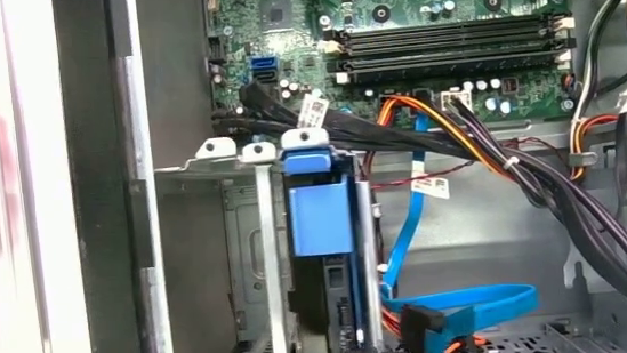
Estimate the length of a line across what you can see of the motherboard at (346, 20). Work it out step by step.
Real span ≈ 23.9 cm
Edges: (206, 20), (569, 20)
Span in pixels = 569 − 206 = 363 px
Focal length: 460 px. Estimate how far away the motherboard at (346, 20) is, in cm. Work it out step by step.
Depth = focal length × real span / span in pixels = 460 × 23.9 / 363 = 30.3 cm
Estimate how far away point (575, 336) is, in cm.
30.9
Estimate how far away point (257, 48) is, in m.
0.309
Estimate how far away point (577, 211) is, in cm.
21.8
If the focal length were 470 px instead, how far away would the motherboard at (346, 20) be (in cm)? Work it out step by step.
Depth = focal length × real span / span in pixels = 470 × 23.9 / 363 = 30.9 cm
